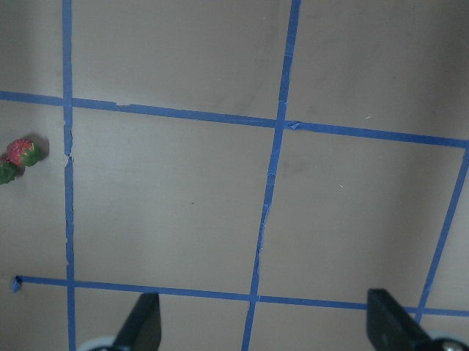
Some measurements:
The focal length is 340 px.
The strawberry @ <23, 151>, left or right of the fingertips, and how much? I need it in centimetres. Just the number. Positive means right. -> -24.7
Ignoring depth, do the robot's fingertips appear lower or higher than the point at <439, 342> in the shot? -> Higher
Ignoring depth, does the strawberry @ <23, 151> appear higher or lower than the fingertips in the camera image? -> Higher
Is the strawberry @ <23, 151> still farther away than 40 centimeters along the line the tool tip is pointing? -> No
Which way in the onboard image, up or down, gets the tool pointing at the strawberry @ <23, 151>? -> up
